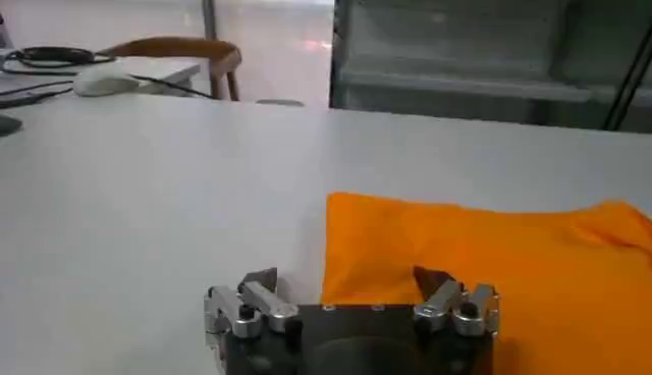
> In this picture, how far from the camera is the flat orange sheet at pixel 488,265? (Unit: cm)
24.3 centimetres
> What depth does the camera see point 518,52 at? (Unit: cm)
146.1 centimetres
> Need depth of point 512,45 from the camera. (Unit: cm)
144.9 centimetres
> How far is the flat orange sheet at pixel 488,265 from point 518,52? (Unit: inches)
61.5 inches
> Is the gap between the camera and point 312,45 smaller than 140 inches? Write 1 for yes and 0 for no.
1
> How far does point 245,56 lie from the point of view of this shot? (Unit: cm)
181.1 centimetres
